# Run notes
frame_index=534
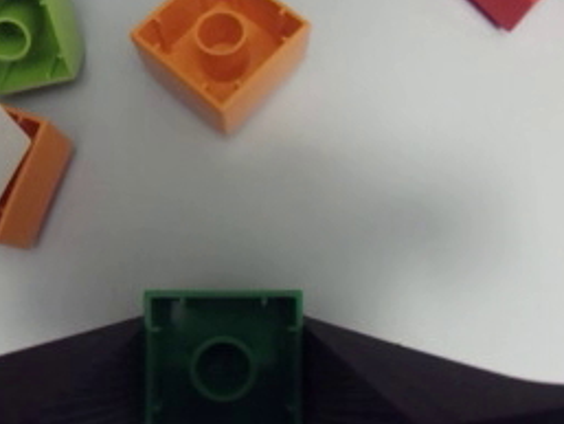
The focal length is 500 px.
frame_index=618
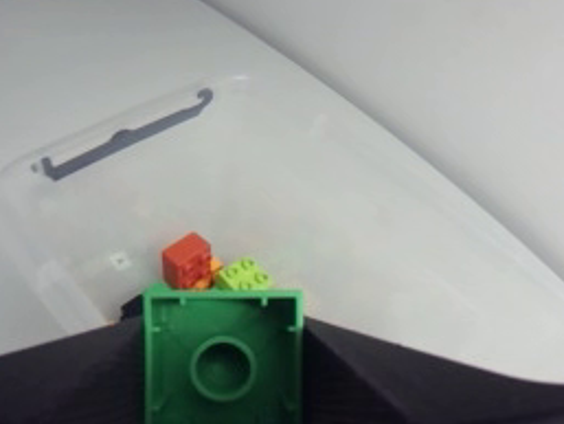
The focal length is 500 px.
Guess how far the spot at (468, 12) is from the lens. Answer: ~485 millimeters
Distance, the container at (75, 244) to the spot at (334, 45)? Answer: ~484 millimeters
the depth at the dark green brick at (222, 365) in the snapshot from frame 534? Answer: ~90 millimeters
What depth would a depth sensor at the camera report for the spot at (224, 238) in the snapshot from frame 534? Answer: ~126 millimeters
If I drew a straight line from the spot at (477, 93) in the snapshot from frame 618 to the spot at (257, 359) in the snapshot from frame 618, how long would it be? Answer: ~508 millimeters
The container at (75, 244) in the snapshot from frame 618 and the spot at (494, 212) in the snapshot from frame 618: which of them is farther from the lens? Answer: the spot at (494, 212) in the snapshot from frame 618
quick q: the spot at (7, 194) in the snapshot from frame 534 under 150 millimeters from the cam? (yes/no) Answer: yes
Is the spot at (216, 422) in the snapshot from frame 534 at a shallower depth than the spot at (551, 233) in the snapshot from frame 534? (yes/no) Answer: yes
